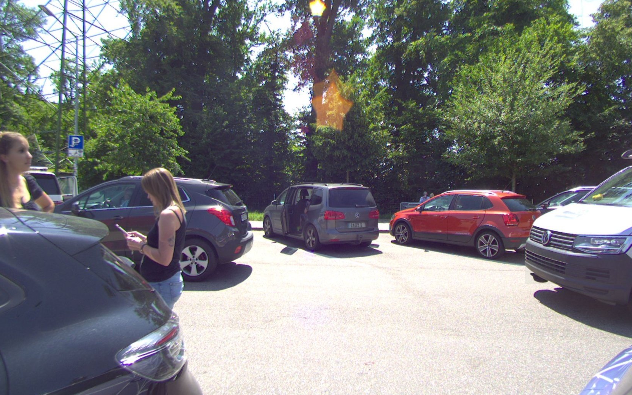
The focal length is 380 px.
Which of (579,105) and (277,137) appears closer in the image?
(579,105)

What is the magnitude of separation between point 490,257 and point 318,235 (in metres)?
3.81

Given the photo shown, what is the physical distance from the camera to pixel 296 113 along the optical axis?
31.1 m

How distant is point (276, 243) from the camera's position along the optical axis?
1013cm

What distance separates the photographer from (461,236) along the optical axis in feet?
29.5

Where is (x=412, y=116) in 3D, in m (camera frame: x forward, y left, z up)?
(25.93, -6.59, 5.36)

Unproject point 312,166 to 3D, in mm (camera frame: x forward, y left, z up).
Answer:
(29604, 268, 2322)

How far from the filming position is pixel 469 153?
1780cm

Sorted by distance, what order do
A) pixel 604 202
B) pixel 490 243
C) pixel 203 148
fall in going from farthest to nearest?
1. pixel 203 148
2. pixel 490 243
3. pixel 604 202

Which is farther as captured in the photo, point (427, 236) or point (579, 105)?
point (579, 105)

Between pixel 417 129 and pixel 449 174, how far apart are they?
13.7 feet

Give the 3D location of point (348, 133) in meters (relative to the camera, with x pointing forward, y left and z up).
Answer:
(18.23, -1.56, 2.98)

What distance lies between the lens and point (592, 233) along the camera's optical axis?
4.62m

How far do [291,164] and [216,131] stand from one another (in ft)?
24.9

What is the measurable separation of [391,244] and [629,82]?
21.2 meters

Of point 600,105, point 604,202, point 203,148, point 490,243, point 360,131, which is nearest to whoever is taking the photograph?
point 604,202

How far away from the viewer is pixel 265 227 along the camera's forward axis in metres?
11.8

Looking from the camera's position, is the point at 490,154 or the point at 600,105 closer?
the point at 490,154

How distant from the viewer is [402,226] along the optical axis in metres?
10.5

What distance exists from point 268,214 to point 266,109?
15869 millimetres

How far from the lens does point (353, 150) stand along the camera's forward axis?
1839 centimetres

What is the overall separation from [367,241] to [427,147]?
17.1 metres

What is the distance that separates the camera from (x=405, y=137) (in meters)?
25.3
